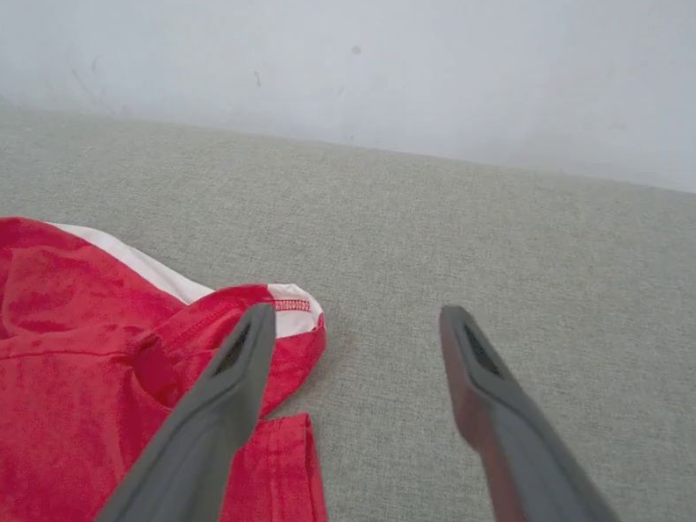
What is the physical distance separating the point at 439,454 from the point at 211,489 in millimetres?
161

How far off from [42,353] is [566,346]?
11.14 inches

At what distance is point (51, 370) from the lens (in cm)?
20.3

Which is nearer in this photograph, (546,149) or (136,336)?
(136,336)

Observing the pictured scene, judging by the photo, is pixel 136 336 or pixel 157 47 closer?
pixel 136 336

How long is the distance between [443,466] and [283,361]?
0.306 feet

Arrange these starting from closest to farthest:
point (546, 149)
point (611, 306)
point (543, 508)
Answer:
point (543, 508), point (611, 306), point (546, 149)

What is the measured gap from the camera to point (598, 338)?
0.842 feet

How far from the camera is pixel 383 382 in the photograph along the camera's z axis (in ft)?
0.75

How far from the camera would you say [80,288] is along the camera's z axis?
250mm

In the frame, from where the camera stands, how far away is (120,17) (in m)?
0.55

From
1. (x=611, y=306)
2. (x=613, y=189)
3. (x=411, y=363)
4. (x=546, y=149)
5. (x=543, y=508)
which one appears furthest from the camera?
(x=546, y=149)

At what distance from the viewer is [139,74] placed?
23.31 inches

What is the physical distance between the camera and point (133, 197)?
340 millimetres

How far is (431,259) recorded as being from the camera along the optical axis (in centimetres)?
29.8

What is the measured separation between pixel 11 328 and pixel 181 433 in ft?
0.74

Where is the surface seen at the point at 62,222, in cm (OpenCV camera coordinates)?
(-20.0, -2.7, 31.0)

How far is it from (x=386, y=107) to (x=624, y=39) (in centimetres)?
25.9

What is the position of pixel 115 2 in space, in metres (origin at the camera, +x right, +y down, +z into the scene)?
(-0.276, -0.307, 0.538)

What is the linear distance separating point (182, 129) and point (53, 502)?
37.1cm

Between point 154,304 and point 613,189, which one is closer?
point 154,304

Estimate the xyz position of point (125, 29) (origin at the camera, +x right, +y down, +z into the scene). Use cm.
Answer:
(-27.3, -28.5, 55.7)

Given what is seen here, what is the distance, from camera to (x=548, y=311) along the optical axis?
270 millimetres
